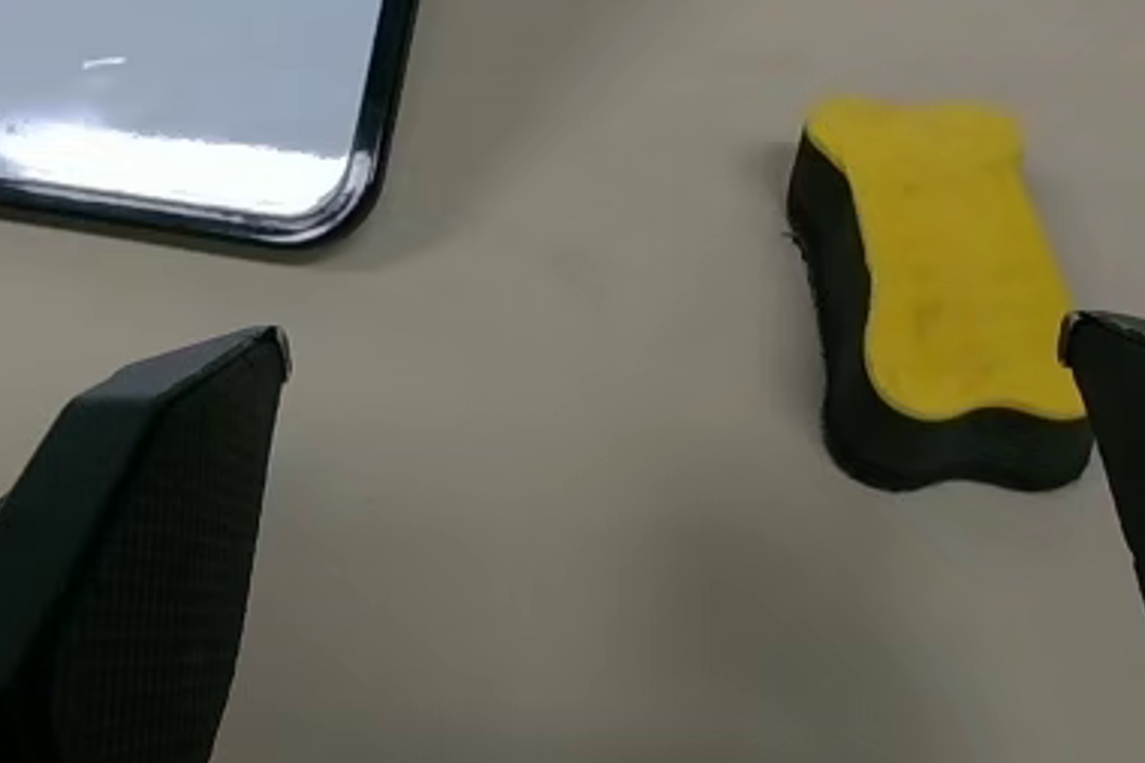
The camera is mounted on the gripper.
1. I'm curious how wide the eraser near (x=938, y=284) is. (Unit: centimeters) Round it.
4 cm
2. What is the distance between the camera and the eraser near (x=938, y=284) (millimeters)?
176 mm
